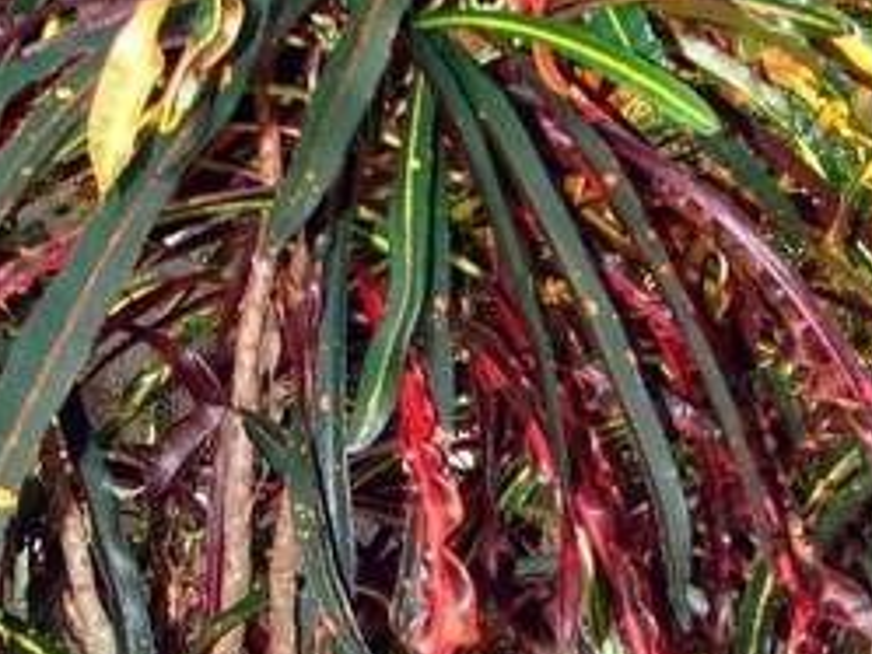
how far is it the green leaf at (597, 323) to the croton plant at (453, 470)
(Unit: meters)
Looks like 0.291 meters.
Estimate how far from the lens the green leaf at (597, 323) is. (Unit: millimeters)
Maybe 1921 millimeters.
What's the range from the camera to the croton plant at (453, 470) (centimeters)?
The camera is 219.7 centimeters from the croton plant at (453, 470).
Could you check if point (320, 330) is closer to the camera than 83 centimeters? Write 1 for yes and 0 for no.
0
